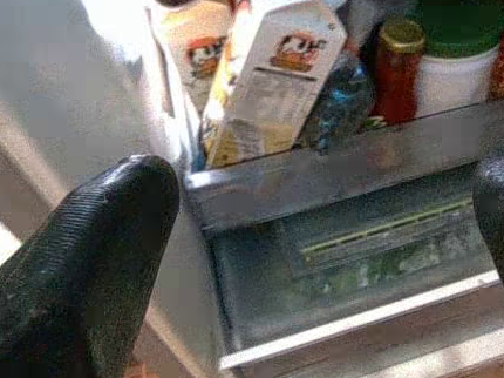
> The gold lid located at (x=402, y=35) width? Write numbers in words.
Four centimetres
> What's the camera's distance to the green lid located at (x=462, y=24)? Write numbers in words.
Forty-one centimetres
> I want to know how far the carton located at (x=285, y=41) is from the camera. Write numbers in words.
Thirty-four centimetres
